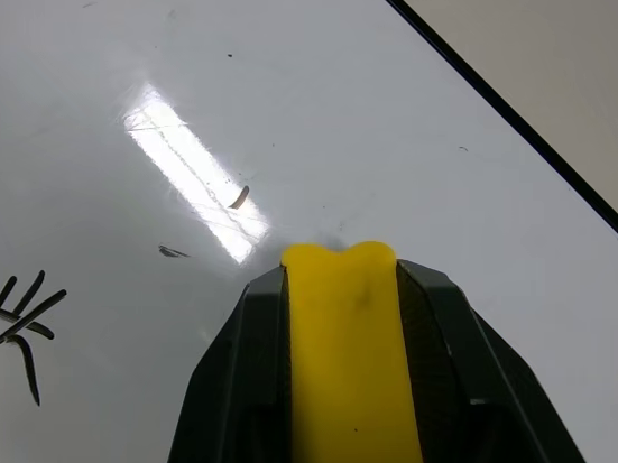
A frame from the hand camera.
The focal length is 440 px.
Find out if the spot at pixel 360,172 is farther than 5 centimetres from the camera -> Yes.
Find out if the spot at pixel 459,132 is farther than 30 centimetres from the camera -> No.
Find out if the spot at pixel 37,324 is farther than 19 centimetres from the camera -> No.
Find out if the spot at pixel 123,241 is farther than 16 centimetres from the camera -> No.
